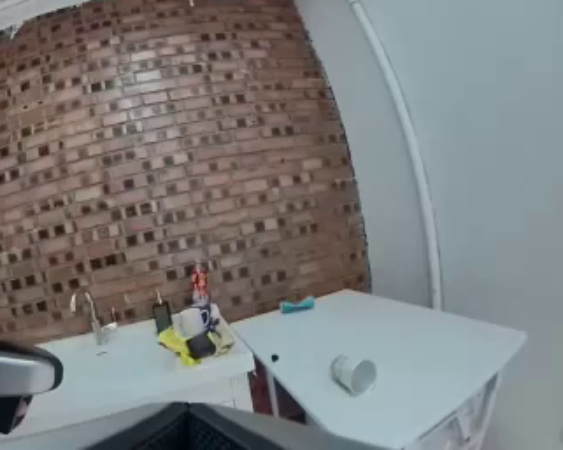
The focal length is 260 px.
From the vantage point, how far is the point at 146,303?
974 millimetres

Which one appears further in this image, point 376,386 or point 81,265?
point 81,265

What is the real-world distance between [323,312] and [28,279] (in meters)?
1.248

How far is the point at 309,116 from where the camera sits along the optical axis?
138.6 cm

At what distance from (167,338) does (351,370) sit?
0.583m

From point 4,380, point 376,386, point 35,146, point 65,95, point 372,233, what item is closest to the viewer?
point 4,380

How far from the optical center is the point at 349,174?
1.455 m

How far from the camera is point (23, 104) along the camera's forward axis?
80.3 centimetres

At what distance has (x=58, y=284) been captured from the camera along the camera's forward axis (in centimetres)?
81.6

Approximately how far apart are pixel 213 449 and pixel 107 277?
1.091m

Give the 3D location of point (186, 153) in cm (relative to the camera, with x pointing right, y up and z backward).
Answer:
(-39.4, 32.5, -110.4)

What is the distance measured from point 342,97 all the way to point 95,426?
5.187 feet

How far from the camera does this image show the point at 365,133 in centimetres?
133.6

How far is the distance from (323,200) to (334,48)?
0.802 meters

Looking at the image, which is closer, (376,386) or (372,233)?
(376,386)

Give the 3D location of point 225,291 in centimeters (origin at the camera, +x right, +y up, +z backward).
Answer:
(-23.8, -29.2, -112.6)

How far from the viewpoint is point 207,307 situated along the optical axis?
0.980m

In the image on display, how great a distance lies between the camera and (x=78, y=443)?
46 millimetres

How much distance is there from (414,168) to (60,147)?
147.4 centimetres

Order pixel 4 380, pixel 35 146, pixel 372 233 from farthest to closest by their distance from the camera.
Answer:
1. pixel 372 233
2. pixel 35 146
3. pixel 4 380

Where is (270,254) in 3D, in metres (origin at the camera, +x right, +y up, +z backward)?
(-0.045, -0.135, -1.229)

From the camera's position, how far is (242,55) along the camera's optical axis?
1.270 m
